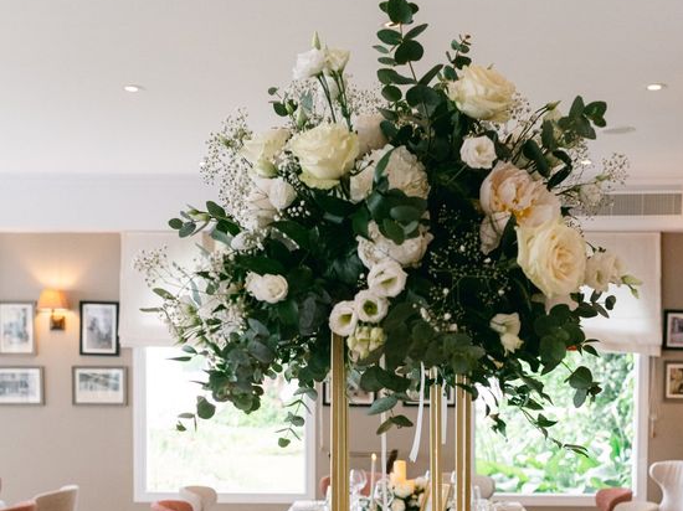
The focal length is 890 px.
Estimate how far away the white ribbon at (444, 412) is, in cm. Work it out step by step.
Edge pixels: (444, 388), (444, 443)
Real size ≈ 9.2 cm
Size in pixels = 443 − 388 = 55 px
Depth = focal length × real size ÷ size in pixels = 890 × 9.2 ÷ 55 = 148.9 cm
